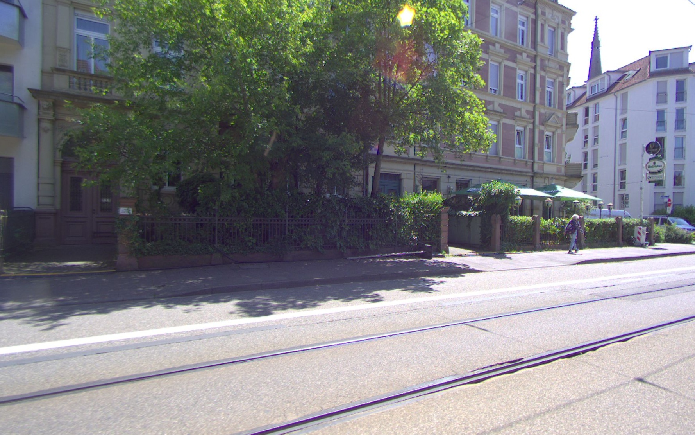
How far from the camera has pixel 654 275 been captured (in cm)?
1020

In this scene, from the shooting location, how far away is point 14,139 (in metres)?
12.6

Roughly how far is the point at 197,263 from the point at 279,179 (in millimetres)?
3440

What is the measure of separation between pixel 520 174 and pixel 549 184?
9.60 feet

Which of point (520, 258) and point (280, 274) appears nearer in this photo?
point (280, 274)

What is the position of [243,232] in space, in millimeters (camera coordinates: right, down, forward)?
(-2949, 402, 10972)

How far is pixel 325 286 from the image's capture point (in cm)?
844

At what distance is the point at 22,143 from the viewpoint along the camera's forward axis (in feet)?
41.8

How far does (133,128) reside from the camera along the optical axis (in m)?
9.38

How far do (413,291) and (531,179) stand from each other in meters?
21.5

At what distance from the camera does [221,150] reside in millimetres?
11109

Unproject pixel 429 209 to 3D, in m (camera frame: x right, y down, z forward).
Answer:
(2.95, -0.28, 13.86)

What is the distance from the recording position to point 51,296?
23.0 feet

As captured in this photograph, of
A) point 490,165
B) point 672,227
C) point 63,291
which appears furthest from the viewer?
point 672,227

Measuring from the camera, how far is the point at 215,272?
9371 millimetres

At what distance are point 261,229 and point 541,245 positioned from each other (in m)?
12.7

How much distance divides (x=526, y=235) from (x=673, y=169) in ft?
126

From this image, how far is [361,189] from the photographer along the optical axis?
19373mm

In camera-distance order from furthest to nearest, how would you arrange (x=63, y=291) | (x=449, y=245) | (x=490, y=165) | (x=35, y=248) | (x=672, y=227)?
(x=672, y=227)
(x=490, y=165)
(x=449, y=245)
(x=35, y=248)
(x=63, y=291)

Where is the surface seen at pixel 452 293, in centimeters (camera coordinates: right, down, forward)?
(208, 145, 758)

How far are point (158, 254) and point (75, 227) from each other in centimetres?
654

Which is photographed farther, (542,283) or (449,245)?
(449,245)

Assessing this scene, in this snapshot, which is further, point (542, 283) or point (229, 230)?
point (229, 230)
